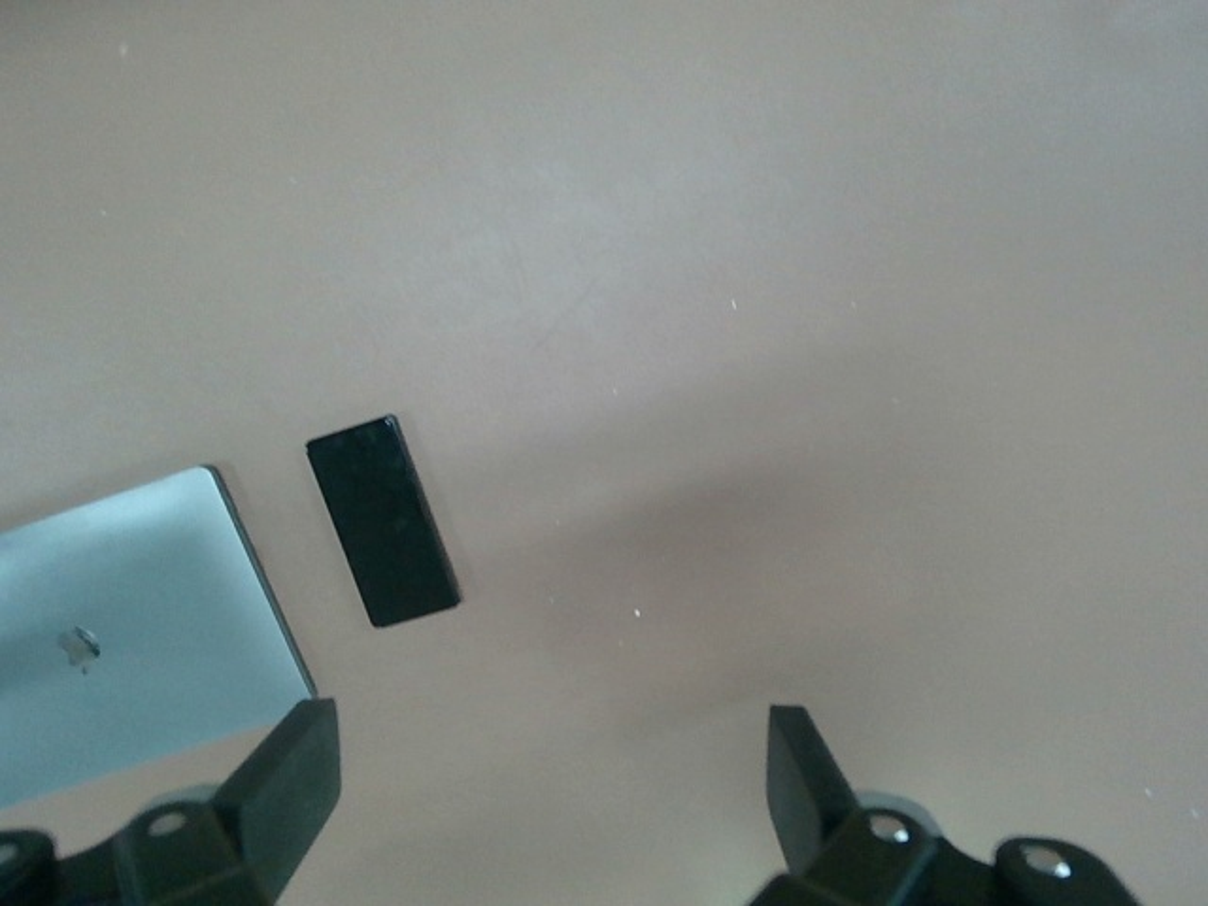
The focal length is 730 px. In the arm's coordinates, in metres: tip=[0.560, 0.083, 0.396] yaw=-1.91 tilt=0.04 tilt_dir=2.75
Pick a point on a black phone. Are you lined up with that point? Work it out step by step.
Black phone: pixel (363, 463)
Spot straight below the gripper: (590, 455)
Error right in the image: about -0.171 m
Error up in the image: about -0.003 m
Image right, in the arm's axes = (cos(yaw), sin(yaw)) = (cos(-1.91), sin(-1.91)) = (-0.333, -0.943)
Image up, in the arm's axes = (-sin(yaw), cos(yaw)) = (0.943, -0.333)
Move = error right * image right + error up * image up = -0.171 * (-0.333, -0.943) + (-0.003) * (0.943, -0.333) = (0.054, 0.162) m
Goal = tip + move = (0.560, 0.083) + (0.054, 0.162) = (0.614, 0.245) m
Length of the move = sqrt(0.054^2 + 0.162^2) = 0.171 m
Lined up (within 0.02 m)? 0.171 >= 0.02, so no
